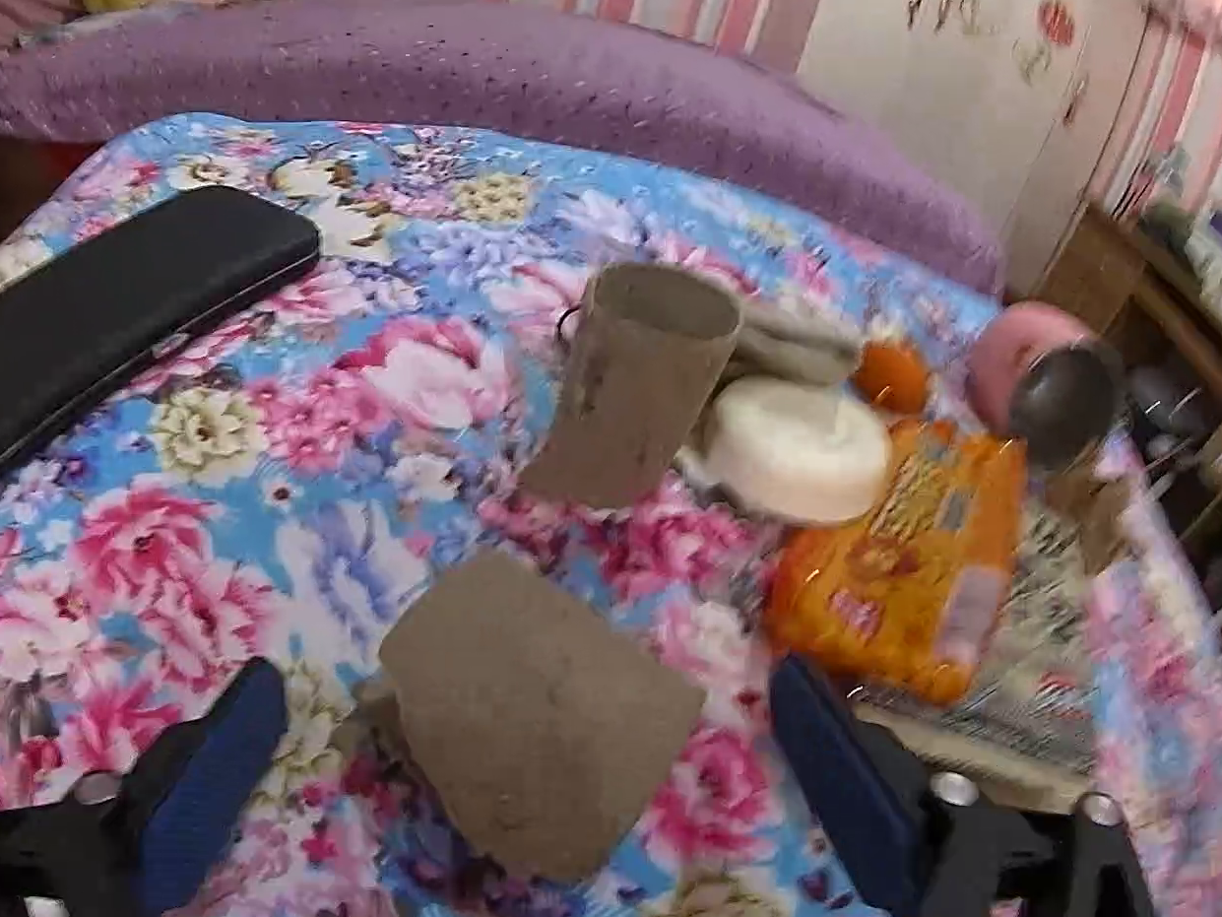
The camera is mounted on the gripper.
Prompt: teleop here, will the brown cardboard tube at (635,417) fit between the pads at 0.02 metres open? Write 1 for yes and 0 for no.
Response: 0

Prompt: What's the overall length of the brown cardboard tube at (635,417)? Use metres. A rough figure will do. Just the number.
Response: 0.07

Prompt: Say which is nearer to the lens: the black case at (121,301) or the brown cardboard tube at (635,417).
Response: brown cardboard tube

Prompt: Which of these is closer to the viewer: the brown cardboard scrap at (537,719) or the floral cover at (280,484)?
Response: brown cardboard scrap

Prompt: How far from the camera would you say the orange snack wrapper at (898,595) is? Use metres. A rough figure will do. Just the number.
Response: 0.13

